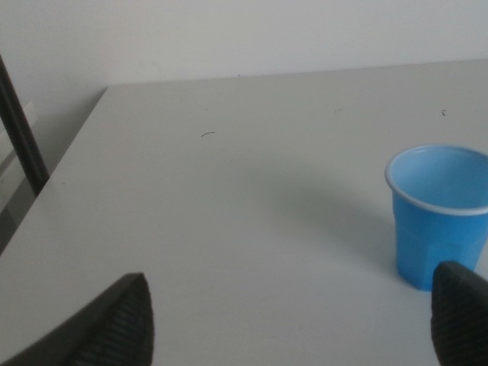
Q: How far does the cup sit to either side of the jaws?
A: right: 11.3 cm
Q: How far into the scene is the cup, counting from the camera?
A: 31.6 cm
